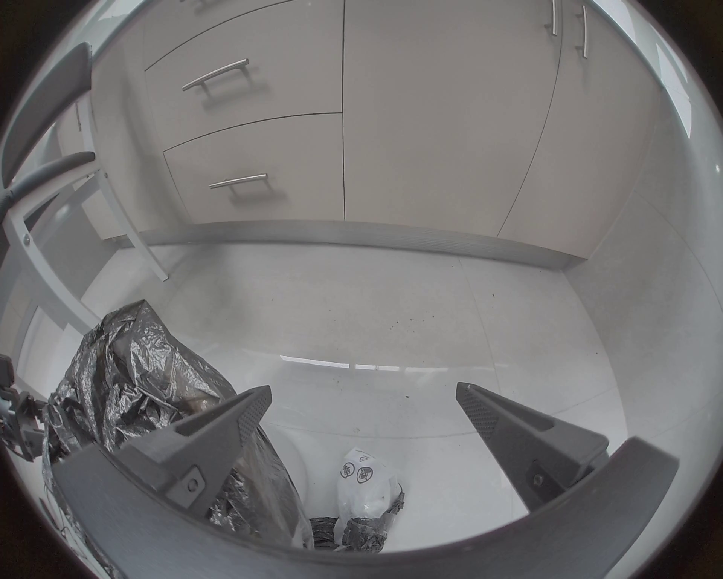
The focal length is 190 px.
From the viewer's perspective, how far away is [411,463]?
22.8 cm

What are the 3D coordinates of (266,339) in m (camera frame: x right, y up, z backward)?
(-0.188, -0.096, -0.356)

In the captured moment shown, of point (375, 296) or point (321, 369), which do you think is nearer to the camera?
point (321, 369)

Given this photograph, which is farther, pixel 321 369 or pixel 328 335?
pixel 328 335

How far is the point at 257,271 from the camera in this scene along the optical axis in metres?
0.478

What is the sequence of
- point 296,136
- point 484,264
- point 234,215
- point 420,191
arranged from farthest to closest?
point 484,264 → point 234,215 → point 420,191 → point 296,136

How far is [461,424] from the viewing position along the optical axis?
0.264 meters

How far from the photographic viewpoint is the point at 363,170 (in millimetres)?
341

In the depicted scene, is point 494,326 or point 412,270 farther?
point 412,270

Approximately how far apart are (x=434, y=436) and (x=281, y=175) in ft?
1.841

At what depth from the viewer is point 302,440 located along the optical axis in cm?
24.8

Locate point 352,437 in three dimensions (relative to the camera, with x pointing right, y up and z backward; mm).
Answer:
(-13, -226, -256)

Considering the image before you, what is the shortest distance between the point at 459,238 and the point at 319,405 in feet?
1.734

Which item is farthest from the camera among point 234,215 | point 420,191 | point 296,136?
point 234,215

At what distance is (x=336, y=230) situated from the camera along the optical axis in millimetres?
519

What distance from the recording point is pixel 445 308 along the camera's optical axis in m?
0.422

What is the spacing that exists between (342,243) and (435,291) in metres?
0.293

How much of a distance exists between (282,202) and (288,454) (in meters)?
0.487

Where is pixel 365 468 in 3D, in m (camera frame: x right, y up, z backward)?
(0.005, -0.223, -0.190)

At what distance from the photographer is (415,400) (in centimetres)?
29.6

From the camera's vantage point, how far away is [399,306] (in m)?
0.422

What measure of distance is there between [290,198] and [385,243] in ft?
0.916

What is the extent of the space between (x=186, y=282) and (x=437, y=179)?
0.700 meters
